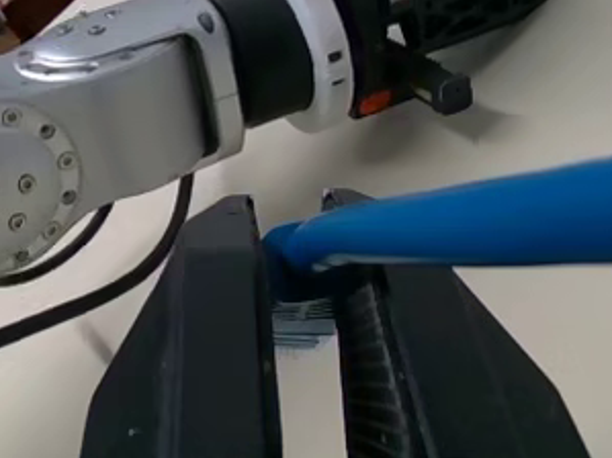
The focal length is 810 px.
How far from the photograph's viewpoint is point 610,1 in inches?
11.51

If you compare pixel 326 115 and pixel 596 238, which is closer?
pixel 596 238

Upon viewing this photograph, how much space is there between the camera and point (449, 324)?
74 mm

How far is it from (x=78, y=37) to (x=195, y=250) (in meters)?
0.187

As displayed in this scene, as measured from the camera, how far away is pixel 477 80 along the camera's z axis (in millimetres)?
300

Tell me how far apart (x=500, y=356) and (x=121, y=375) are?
3.2 cm

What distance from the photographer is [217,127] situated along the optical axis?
263 millimetres

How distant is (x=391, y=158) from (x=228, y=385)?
0.238m

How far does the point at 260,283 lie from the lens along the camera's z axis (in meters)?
0.076

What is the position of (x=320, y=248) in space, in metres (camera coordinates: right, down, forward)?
(0.001, 0.002, 0.076)

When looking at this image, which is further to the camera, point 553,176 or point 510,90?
point 510,90

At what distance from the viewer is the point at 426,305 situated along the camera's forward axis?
0.246 feet

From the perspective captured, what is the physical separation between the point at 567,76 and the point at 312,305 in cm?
21.6

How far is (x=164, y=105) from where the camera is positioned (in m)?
0.251

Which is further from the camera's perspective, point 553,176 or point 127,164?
point 127,164

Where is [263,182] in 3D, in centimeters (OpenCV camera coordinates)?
(-1.8, -1.9, 33.2)

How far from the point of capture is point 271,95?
26.6cm

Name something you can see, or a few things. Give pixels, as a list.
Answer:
- cable (586,211)
